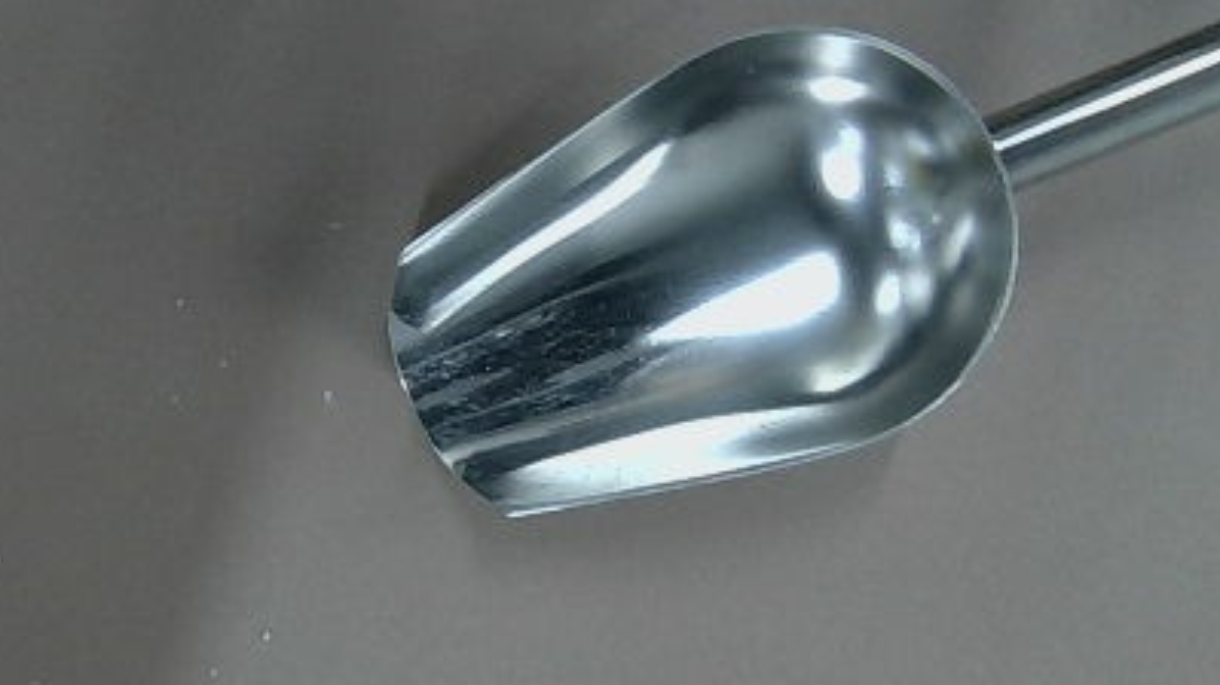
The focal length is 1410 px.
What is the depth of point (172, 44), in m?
0.351
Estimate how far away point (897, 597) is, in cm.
36.2
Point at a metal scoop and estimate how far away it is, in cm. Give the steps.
Position in the image: (753, 267)
Endpoints: (818, 31), (989, 339)
Span in the image = √((989 - 818)² + (339 - 31)²) = 352 px
True span ≈ 8.1 cm
Depth = focal length · true span / span in the image = 1410 · 8.1 / 352 = 32.4 cm
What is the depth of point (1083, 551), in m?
0.363
